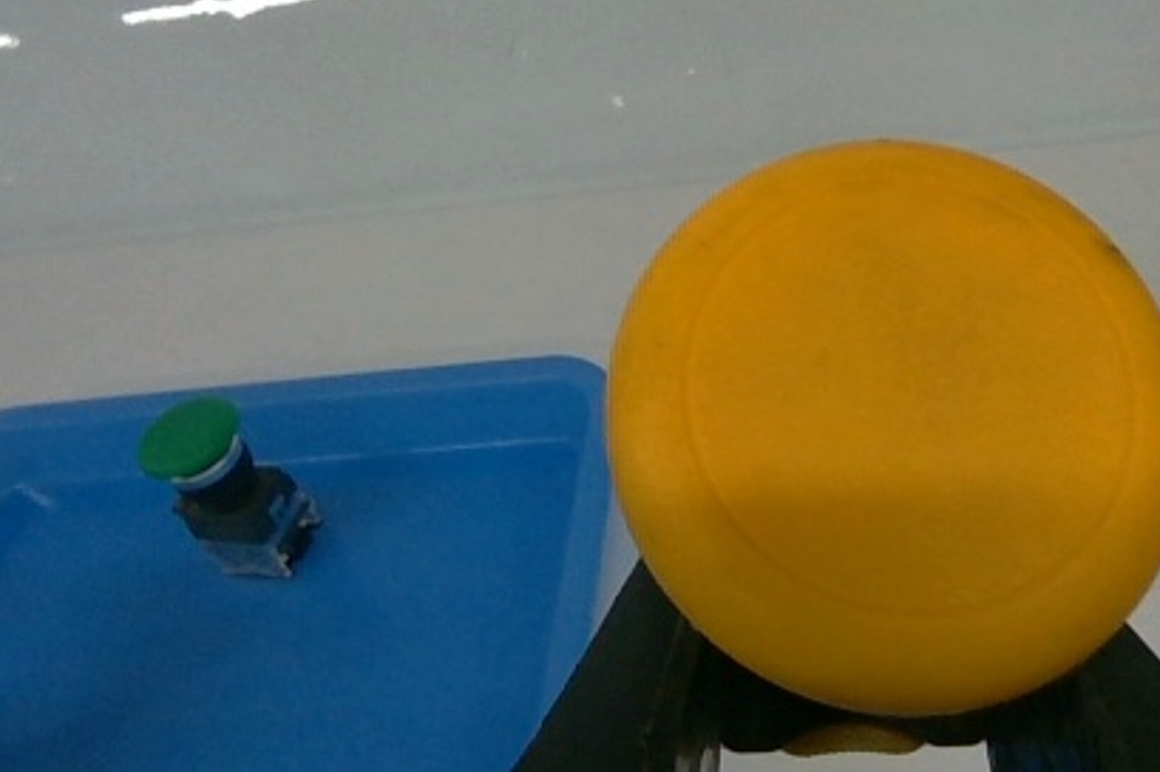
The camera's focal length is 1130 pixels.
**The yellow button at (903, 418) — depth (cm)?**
7 cm.

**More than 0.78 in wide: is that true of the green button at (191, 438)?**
Yep.

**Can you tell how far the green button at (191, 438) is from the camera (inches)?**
16 in.

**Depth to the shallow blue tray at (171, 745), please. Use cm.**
41 cm.

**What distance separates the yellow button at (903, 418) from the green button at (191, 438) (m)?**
0.41 m.

